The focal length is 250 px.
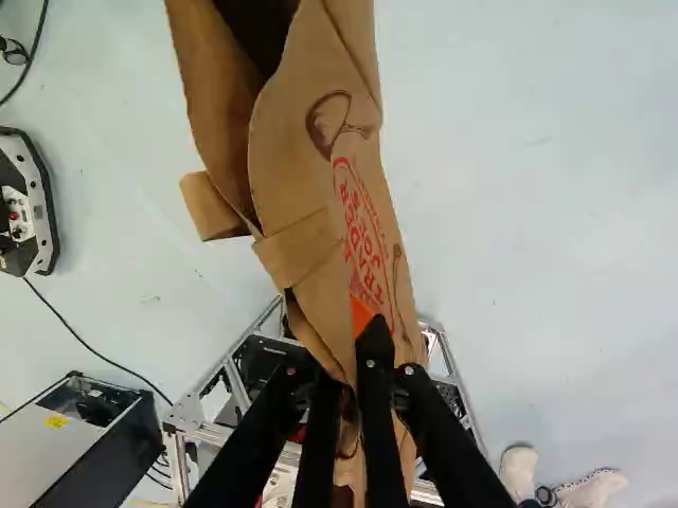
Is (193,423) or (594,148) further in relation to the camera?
(594,148)

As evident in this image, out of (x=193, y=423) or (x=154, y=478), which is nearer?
(x=193, y=423)

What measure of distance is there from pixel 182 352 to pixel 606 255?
1587mm

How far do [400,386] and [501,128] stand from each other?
0.792 meters

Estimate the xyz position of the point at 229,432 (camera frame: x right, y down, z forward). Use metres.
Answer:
(-0.186, 0.260, 0.389)

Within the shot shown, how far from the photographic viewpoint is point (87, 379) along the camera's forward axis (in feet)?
3.972

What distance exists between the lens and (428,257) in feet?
2.679

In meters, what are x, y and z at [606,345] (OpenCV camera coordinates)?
(0.865, 0.270, 0.822)

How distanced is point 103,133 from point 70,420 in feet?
3.765

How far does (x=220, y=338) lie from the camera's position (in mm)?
1038

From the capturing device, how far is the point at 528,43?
0.594m

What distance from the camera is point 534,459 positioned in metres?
0.993

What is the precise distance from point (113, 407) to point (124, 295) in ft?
1.805

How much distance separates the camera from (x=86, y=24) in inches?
27.72

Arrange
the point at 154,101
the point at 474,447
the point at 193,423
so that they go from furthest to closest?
the point at 154,101 → the point at 193,423 → the point at 474,447

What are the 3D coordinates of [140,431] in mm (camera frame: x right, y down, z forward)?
(-1002, 800, 1183)

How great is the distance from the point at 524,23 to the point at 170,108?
3.267 feet

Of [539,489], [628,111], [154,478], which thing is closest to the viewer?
[628,111]

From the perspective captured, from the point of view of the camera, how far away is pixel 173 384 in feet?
3.825

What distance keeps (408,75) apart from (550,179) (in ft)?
1.579

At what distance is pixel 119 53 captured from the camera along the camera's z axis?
28.47 inches

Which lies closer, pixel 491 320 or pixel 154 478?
pixel 491 320

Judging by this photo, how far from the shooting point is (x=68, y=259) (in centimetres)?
100.5
